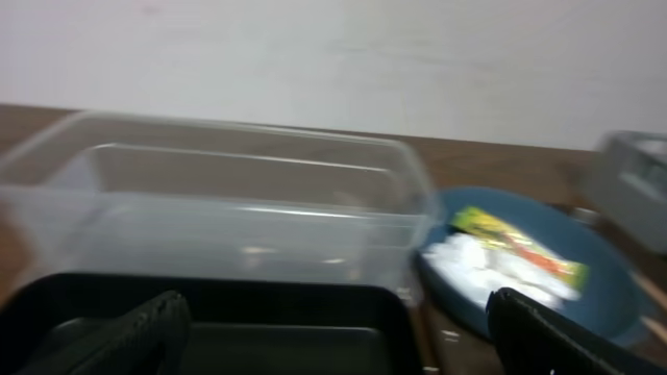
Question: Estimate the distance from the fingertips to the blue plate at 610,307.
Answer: roughly 32.1 centimetres

